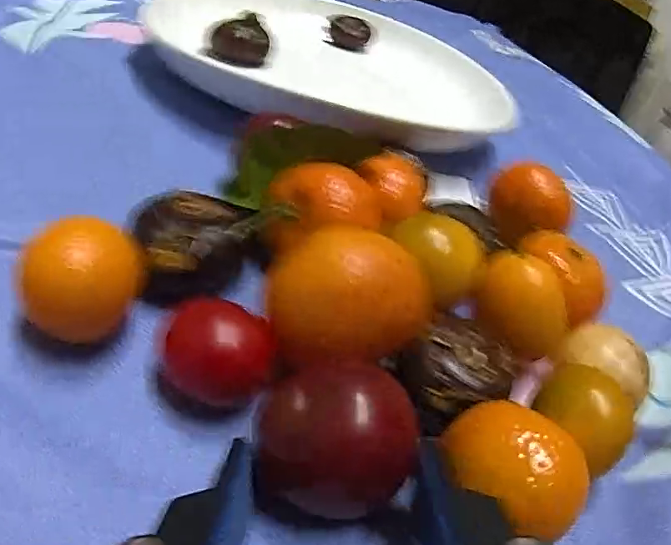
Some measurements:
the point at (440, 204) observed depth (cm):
21.2
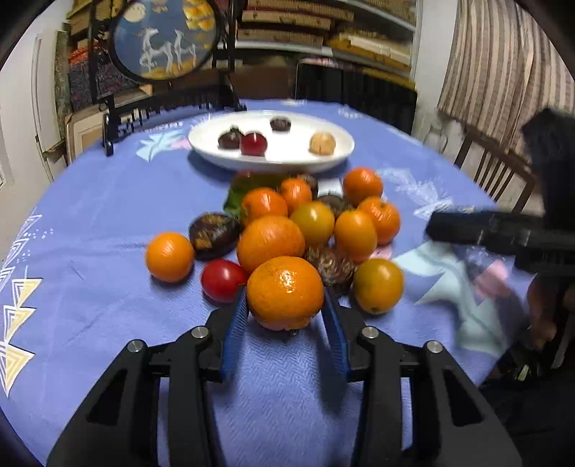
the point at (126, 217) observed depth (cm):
19.5
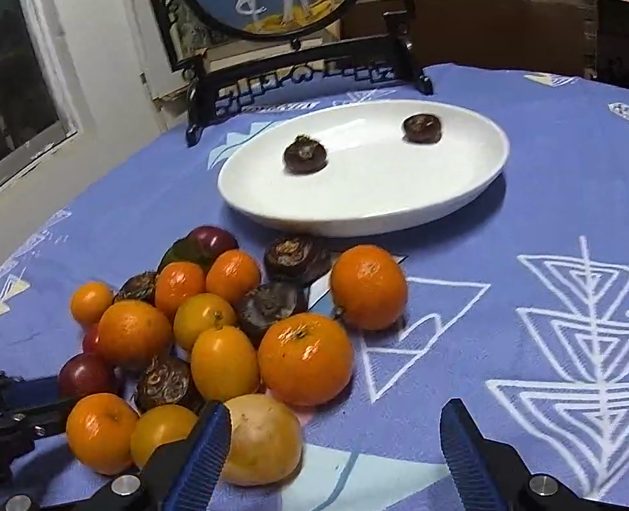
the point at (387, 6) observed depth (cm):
114.8
